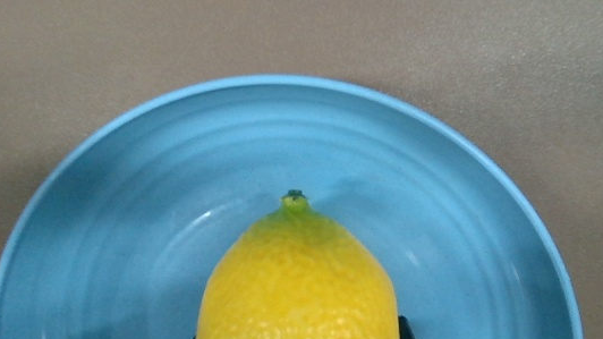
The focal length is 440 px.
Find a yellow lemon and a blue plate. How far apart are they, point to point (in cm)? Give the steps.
Yellow lemon: pixel (297, 331), depth ≈ 10.3 cm
Blue plate: pixel (107, 240), depth ≈ 15.5 cm
Difference across the image ≈ 7.4 cm
Depth difference = 15.5 - 10.3 = 5.2 cm
Total distance = sqrt(difference across the image^2 + depth difference^2) = sqrt(7.4^2 + 5.2^2) = 9.0 cm
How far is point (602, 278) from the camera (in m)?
0.163
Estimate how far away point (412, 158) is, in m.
0.145
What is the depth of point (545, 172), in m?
0.159
